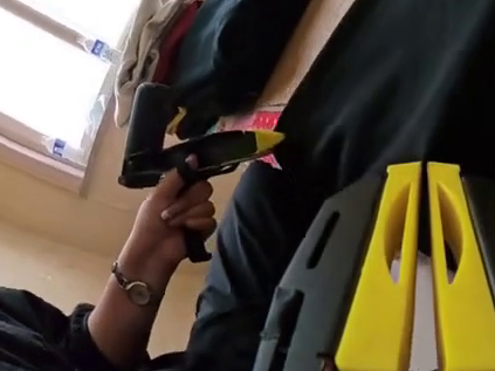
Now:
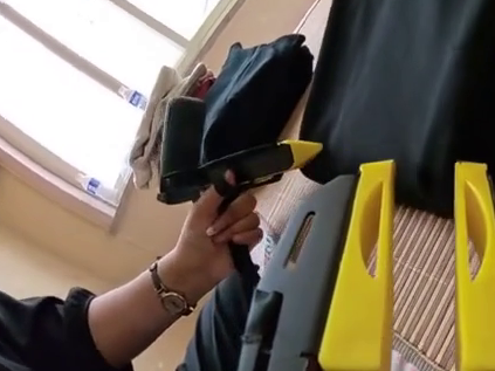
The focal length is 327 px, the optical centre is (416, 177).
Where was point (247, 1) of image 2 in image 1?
out of view
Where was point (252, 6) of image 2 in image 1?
out of view
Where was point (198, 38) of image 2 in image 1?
out of view
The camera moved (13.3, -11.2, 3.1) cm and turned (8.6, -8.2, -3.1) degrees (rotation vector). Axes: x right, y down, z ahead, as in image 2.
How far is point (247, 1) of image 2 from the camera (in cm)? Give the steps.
In image 1: out of view, so can't triangulate
Depth ≈ 155.1 cm
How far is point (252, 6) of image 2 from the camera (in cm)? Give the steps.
In image 1: out of view, so can't triangulate
Depth ≈ 157.1 cm
